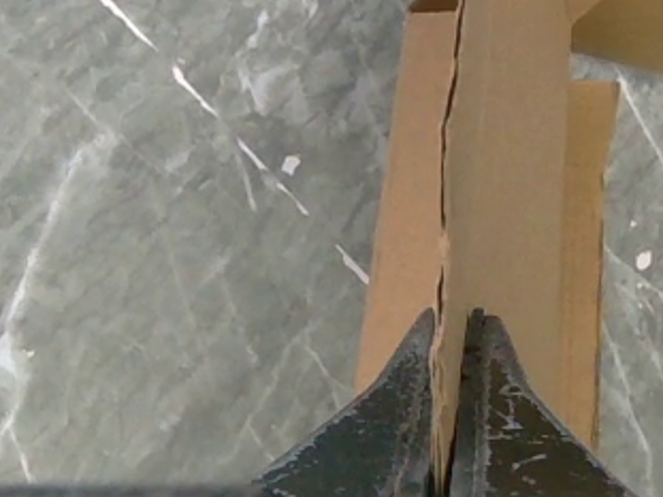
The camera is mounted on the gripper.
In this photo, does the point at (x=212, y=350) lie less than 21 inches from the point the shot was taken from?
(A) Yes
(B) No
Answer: (A) Yes
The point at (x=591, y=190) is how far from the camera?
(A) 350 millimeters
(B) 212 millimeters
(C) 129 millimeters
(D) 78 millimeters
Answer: (A) 350 millimeters
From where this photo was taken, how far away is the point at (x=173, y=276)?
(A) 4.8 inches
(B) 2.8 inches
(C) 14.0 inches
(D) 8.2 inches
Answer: (C) 14.0 inches
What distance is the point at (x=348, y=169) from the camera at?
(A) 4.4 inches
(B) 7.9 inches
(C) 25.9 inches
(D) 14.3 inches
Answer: (D) 14.3 inches
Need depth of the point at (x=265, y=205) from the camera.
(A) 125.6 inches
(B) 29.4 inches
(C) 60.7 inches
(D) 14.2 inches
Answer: (D) 14.2 inches
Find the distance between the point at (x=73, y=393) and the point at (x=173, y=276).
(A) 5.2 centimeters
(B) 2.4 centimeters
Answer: (A) 5.2 centimeters
